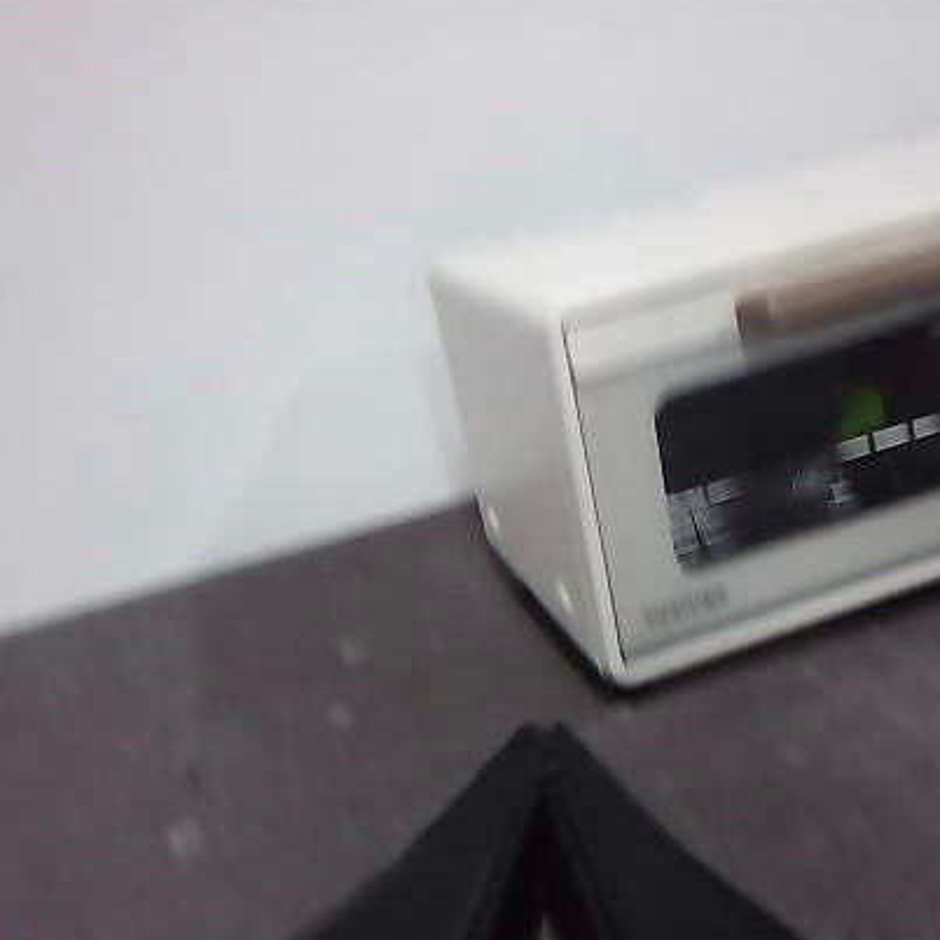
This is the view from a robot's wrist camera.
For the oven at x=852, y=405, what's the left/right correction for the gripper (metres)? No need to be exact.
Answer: Close to 0.14 metres to the right.
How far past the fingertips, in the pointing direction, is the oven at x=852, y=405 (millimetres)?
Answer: 367 millimetres more.
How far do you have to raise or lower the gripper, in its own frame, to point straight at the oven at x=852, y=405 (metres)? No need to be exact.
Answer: Go 0.04 metres down.
